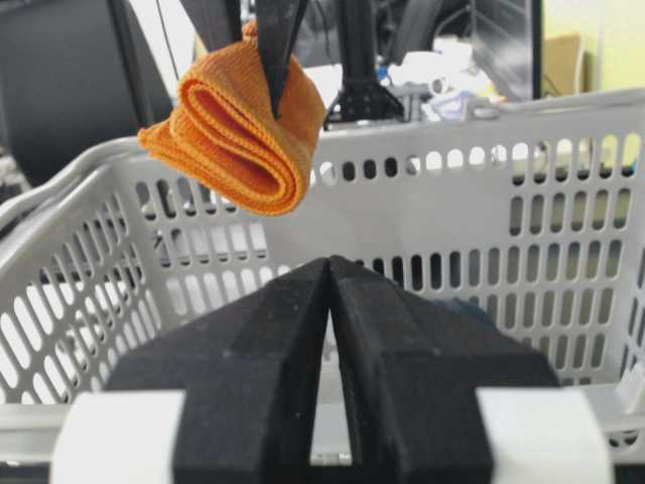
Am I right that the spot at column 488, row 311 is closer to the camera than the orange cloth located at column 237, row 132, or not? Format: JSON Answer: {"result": false}
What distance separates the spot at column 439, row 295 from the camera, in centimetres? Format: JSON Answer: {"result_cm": 47.5}
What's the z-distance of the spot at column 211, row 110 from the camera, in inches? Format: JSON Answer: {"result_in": 7.7}
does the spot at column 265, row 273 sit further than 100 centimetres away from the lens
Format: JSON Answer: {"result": false}
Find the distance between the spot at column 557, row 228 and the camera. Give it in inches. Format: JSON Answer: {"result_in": 17.6}
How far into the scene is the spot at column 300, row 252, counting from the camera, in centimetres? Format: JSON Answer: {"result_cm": 46.8}
